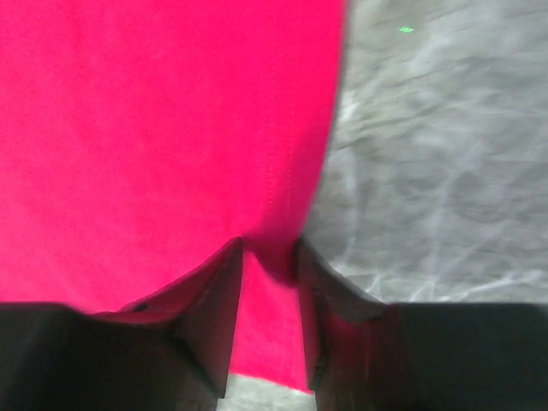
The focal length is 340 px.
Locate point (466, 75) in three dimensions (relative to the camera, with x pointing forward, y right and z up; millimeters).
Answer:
(101, 56, 39)

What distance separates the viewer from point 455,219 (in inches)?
5.10

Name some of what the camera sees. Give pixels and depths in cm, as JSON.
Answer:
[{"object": "stitched hem", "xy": [282, 171], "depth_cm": 12.7}]

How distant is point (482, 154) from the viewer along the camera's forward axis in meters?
0.114

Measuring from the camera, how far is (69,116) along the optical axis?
0.426 feet

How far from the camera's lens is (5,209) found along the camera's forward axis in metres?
0.167

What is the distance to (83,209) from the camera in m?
0.158

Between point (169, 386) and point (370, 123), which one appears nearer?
point (169, 386)

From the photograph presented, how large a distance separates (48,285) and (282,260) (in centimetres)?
14.9

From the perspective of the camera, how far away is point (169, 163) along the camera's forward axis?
0.439 ft

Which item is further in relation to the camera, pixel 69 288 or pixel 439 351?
pixel 69 288

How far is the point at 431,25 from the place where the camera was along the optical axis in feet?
0.314

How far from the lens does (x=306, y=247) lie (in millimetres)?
132

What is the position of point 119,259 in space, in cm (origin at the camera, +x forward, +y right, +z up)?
(17.4, -8.4, -2.9)

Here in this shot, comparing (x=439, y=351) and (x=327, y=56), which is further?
(x=327, y=56)

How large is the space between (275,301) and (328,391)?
0.097 metres

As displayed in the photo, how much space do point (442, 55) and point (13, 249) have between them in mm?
226
